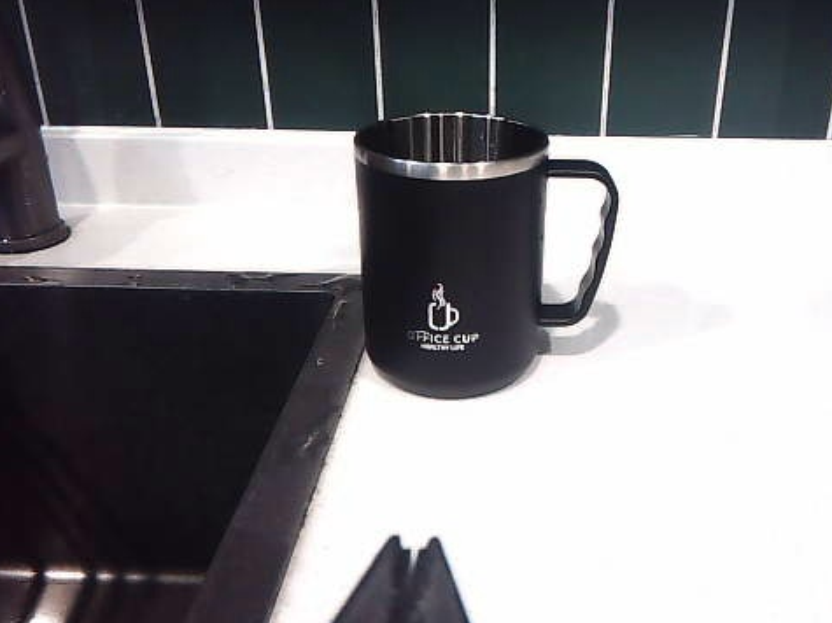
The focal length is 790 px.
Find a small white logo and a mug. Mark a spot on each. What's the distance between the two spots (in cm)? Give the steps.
Small white logo: at (442, 314), depth ~ 33.3 cm
Mug: at (449, 182), depth ~ 30.9 cm
Gap across the image ~ 5.3 cm
Depth gap = 33.3 - 30.9 = 2.4 cm
Straight-line distance = sqrt(gap across the image**2 + depth gap**2) = sqrt(5.3**2 + 2.4**2) = 5.8 cm
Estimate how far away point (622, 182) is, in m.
0.554
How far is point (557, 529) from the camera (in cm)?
28.3
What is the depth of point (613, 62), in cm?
53.6
